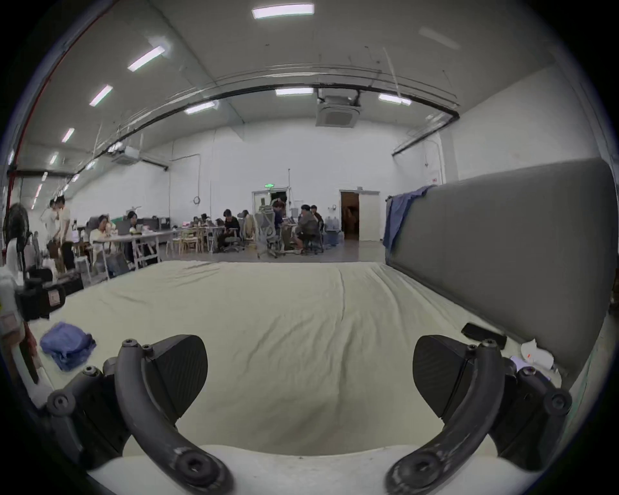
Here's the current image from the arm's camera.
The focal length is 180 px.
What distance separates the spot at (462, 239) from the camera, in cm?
approx. 55.0 cm

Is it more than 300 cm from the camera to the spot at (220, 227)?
yes

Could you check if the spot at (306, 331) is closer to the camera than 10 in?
no

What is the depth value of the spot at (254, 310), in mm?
approx. 634 mm

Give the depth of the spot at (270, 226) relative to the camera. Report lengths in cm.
approx. 396.0 cm

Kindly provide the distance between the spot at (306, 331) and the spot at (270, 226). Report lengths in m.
approx. 3.621 m

